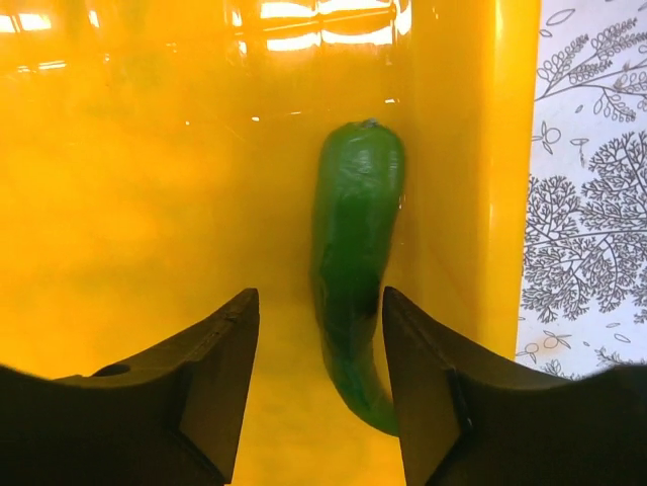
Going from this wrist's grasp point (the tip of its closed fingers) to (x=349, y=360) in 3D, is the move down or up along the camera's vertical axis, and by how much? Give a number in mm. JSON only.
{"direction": "down", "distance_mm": 25}

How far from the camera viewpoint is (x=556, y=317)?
180mm

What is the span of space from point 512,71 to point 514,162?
0.067ft

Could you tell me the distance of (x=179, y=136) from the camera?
5.84 inches

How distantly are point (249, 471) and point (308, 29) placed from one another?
0.719 ft

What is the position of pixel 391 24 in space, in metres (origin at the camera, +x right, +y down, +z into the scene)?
(0.023, -0.075, 0.133)

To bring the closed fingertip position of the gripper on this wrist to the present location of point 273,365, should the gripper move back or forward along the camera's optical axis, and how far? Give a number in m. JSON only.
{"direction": "forward", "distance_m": 0.041}

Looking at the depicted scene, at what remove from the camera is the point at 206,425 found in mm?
87

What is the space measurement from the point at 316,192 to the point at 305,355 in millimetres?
87

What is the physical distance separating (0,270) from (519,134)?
0.675 ft

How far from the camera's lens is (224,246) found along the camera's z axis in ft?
0.545

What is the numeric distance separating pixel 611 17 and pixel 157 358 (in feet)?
0.571

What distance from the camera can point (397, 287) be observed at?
6.73 inches

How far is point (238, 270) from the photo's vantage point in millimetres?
170

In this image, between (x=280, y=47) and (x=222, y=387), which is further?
(x=280, y=47)

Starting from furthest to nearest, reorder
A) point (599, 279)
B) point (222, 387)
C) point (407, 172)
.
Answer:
point (599, 279) → point (407, 172) → point (222, 387)

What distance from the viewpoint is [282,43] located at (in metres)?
0.136

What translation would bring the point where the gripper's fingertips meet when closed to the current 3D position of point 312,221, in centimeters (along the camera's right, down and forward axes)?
(-0.3, -3.0, 1.2)

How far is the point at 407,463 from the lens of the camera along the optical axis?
0.110 m

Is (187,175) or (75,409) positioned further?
(187,175)

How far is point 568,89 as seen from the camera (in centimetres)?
14.2

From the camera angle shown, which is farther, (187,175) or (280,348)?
(280,348)

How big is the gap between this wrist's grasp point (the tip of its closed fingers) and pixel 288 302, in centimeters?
3.1

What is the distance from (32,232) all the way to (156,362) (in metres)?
0.126

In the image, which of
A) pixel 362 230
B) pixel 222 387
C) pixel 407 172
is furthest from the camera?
pixel 407 172

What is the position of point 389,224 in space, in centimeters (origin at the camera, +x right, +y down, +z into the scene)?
(2.2, -0.8, 13.2)

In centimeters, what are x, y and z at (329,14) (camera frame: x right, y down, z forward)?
(0.2, -7.8, 13.2)
